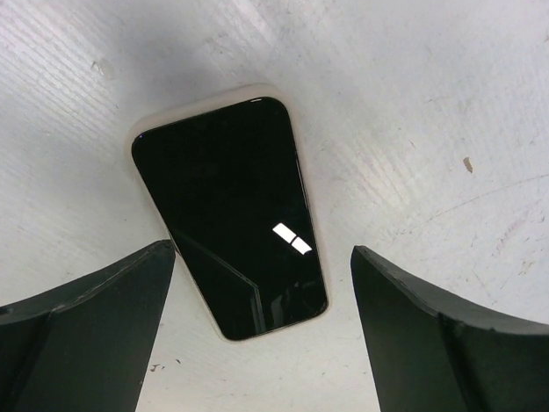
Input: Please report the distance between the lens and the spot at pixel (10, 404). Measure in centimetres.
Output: 6.3 centimetres.
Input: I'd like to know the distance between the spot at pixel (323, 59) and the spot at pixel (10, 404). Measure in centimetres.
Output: 15.3 centimetres.
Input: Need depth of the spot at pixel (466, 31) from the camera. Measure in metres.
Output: 0.160 metres.
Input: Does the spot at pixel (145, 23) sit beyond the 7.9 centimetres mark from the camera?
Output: Yes.
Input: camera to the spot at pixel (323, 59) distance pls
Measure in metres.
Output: 0.153 metres.
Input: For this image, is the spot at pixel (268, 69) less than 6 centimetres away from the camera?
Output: No.
